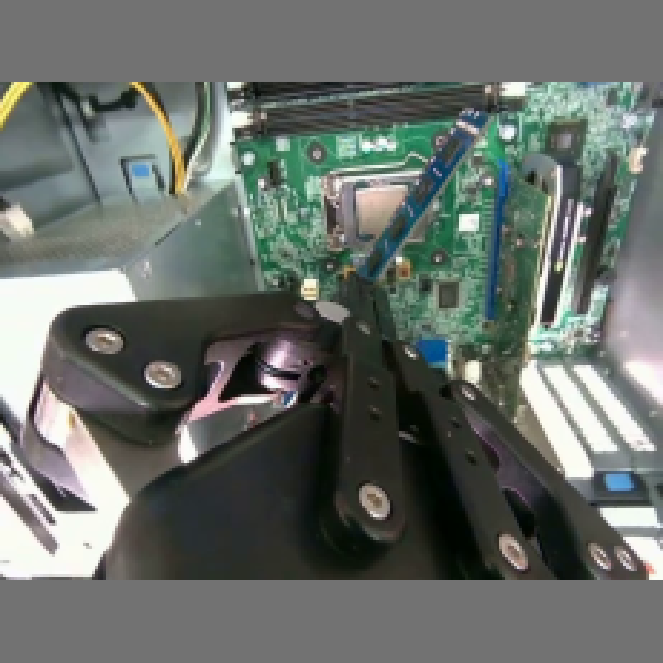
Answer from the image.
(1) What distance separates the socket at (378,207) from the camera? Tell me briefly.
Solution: Roughly 26.1 cm from the viewpoint.
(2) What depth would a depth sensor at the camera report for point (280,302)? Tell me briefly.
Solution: The depth is 11.7 cm.
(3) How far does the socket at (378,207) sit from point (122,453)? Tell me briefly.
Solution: Close to 22.5 cm.
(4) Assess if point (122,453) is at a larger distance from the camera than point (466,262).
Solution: no
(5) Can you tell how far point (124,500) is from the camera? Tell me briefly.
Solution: 6.4 cm, roughly.
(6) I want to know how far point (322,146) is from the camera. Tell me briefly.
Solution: About 25.1 cm from the camera.
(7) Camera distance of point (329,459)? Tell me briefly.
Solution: That's 7.3 cm.
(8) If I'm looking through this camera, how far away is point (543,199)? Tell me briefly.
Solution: The camera is 19.4 cm from point (543,199).
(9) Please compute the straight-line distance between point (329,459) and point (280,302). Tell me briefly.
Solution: roughly 5.5 cm
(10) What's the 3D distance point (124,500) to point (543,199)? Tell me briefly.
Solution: They're about 20.6 cm apart.
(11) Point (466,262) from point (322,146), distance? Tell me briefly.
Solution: Roughly 12.3 cm in a straight line.
